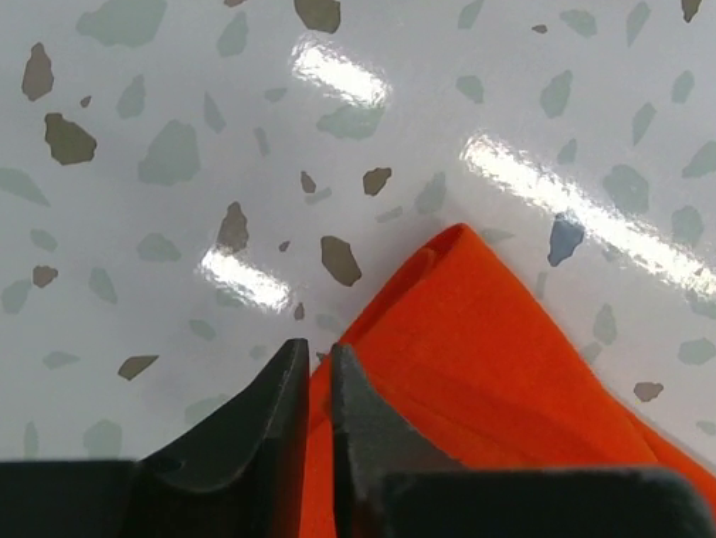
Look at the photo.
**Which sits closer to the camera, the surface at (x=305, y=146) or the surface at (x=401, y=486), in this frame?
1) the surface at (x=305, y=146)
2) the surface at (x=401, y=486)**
2

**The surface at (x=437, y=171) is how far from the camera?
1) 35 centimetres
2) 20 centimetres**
2

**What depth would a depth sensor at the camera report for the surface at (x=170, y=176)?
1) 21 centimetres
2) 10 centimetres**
1

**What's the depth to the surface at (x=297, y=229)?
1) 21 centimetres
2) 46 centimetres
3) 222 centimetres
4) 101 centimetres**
1

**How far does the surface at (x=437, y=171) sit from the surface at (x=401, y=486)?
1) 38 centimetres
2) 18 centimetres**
2

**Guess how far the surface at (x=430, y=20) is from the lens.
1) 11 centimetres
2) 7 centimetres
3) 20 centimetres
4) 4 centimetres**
3

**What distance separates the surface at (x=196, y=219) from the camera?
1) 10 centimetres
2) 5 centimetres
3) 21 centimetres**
3

